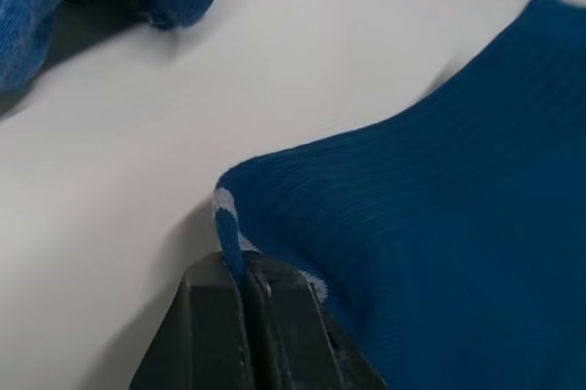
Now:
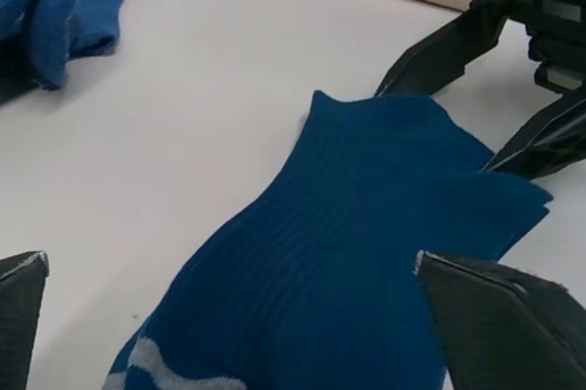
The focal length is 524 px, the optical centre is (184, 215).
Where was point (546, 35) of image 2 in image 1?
out of view
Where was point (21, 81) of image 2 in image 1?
[120, 10]
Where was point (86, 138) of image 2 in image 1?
[220, 107]
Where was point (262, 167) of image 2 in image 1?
hidden
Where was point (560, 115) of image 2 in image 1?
out of view
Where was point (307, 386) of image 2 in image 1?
out of view
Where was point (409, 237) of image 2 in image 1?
out of view
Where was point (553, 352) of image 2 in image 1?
on the gripper
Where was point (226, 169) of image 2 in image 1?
hidden
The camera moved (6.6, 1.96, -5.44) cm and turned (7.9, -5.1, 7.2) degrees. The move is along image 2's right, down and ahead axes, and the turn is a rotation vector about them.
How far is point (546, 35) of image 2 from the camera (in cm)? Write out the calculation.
Same point in image 1: out of view, so can't triangulate
Estimated depth ≈ 22.4 cm
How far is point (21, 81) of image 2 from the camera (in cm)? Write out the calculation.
Same point in image 1: (120, 10)
Lens distortion: small
With the camera's turn undone = (120, 10) rotated by (-7.9, 5.1, -7.2) degrees = (149, 97)
Parallax in x = 149 − 21 = 128 px
Pixels from centre = 149 − 184 = -35 px
Depth = (focal length × move right − pixels from centre × move ahead) ÷ parallax = (524 × 6.6 − (-35) × (-5.44)) ÷ 128 = (3458.4 − 190.4) ÷ 128 = 3268 ÷ 128 = 25.5 cm
